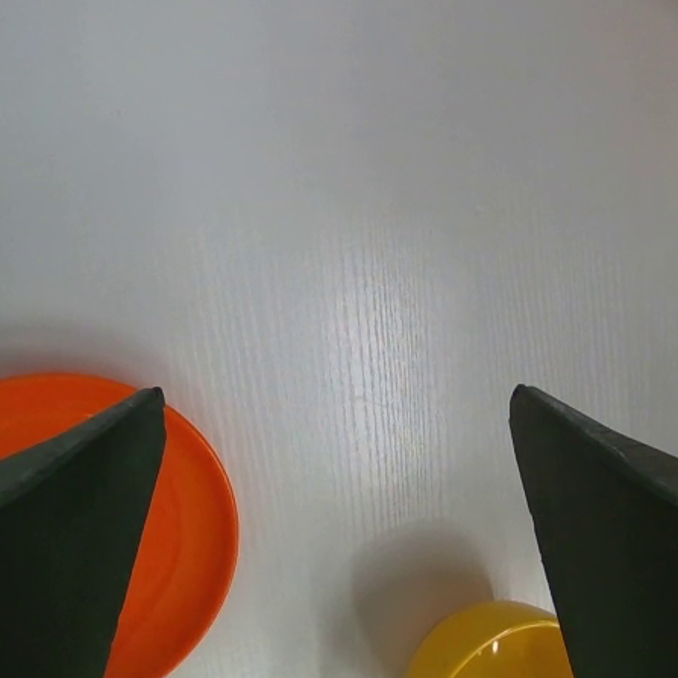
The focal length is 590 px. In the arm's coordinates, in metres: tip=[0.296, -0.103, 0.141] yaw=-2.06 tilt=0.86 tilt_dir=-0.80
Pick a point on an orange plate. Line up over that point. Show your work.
Orange plate: at (199, 536)
Where the gripper would land: (245, 345)
Gap right in the image: about -0.023 m
Gap up in the image: about -0.086 m
Image right, in the arm's axes = (cos(yaw), sin(yaw)) = (cos(-2.06), sin(-2.06)) = (-0.470, -0.883)
Image up, in the arm's axes = (-sin(yaw), cos(yaw)) = (0.883, -0.470)
Move = gap right * image right + gap up * image up = -0.023 * (-0.470, -0.883) + (-0.086) * (0.883, -0.470) = (-0.065, 0.061) m
Target = tip + move = (0.296, -0.103) + (-0.065, 0.061) = (0.231, -0.042) m
Length of the move = sqrt((-0.065)^2 + 0.061^2) = 0.089 m
Lined up before moving (within 0.02 m)? 0.089 >= 0.02, so no
